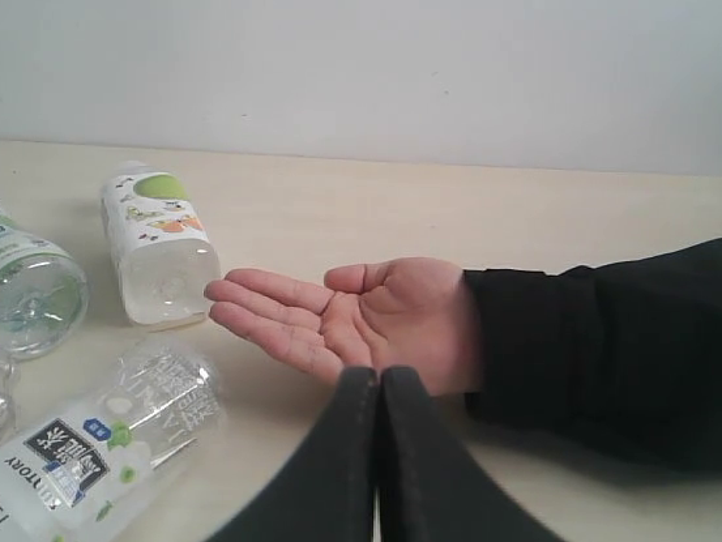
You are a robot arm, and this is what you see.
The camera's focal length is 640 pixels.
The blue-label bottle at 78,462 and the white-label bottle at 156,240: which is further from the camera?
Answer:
The white-label bottle
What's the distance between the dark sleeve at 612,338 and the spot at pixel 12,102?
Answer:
Around 61.8 cm
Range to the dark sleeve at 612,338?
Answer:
Around 31.3 cm
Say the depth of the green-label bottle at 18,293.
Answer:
Around 38.6 cm
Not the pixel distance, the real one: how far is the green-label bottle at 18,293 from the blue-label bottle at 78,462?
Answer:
Around 15.4 cm
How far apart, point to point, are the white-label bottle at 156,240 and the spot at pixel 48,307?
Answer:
Around 7.4 cm
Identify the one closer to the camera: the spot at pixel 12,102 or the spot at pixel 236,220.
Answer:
The spot at pixel 236,220
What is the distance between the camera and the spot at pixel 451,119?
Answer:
Around 65.7 cm
